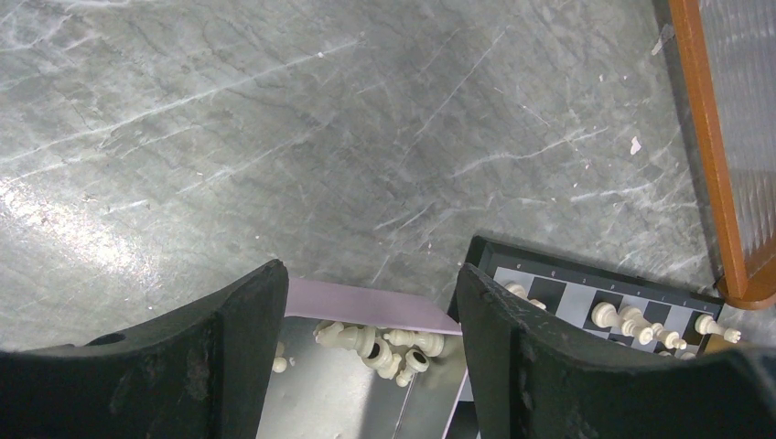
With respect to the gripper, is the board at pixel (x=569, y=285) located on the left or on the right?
Right

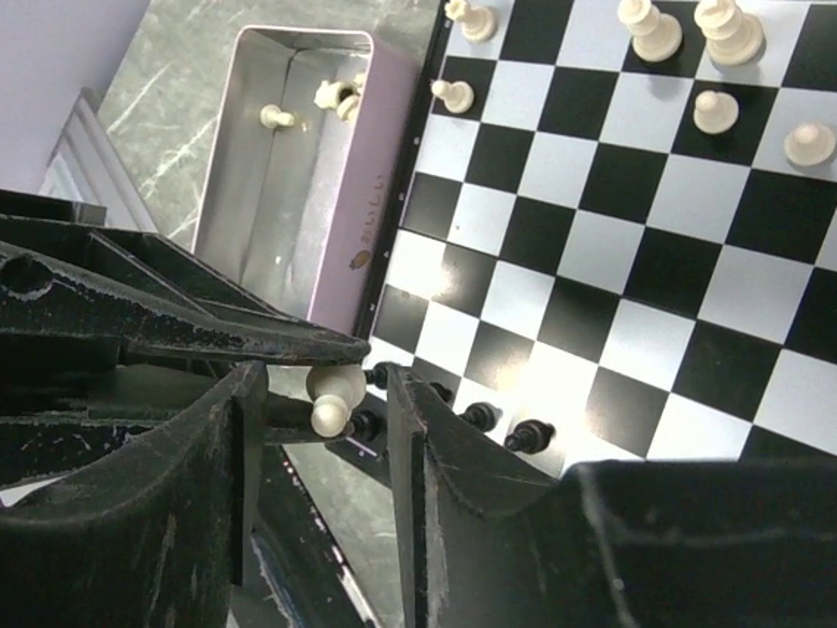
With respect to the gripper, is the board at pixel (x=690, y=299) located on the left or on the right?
Right

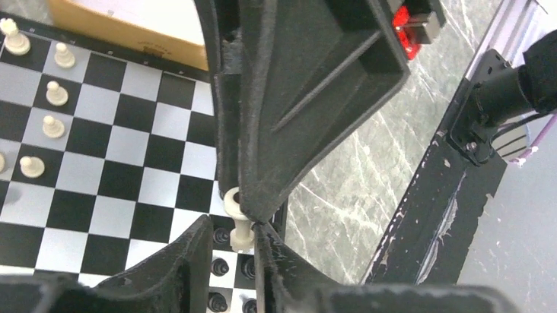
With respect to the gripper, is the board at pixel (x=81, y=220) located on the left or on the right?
Left

